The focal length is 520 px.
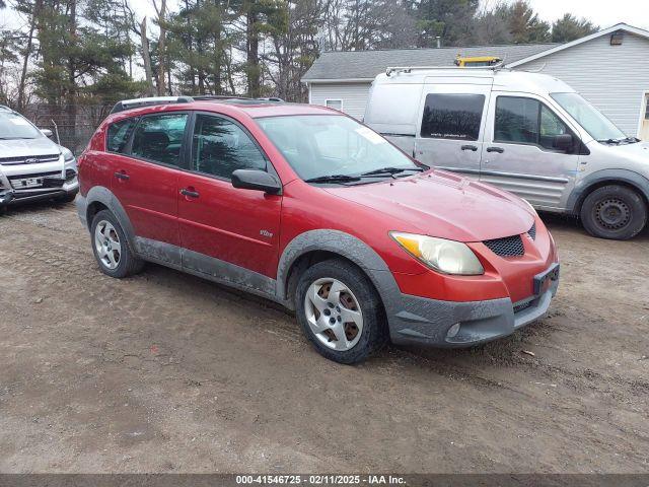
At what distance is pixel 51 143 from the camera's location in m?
9.38

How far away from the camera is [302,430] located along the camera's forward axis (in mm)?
2904

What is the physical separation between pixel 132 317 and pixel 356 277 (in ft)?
7.10

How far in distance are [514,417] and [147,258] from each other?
3.50m

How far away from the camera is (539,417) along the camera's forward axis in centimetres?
302

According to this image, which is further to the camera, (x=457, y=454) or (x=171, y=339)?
(x=171, y=339)

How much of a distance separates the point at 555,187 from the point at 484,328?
183 inches

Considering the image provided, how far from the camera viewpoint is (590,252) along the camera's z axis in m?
6.36

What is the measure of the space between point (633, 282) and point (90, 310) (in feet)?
17.1

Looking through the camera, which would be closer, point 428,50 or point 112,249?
point 112,249

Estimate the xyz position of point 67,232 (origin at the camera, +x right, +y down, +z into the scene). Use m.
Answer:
(-3.59, -0.15, 7.25)

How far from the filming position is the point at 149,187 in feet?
15.3

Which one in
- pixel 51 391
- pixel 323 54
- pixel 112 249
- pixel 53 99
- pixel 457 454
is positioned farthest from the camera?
pixel 323 54

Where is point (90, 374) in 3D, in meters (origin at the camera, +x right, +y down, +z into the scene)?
(-1.58, 0.89, 3.51)

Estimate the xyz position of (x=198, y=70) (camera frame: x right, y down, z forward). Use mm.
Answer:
(-6021, -8246, 24766)

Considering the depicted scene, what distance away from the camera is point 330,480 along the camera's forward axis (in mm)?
2535

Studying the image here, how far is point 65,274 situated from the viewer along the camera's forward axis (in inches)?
216

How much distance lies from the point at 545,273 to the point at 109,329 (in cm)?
334

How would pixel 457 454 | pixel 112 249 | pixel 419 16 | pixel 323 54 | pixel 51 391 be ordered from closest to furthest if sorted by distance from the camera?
pixel 457 454
pixel 51 391
pixel 112 249
pixel 323 54
pixel 419 16

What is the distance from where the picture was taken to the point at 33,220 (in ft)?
26.4

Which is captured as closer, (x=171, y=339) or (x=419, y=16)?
(x=171, y=339)

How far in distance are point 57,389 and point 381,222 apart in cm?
234

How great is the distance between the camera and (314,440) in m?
2.82
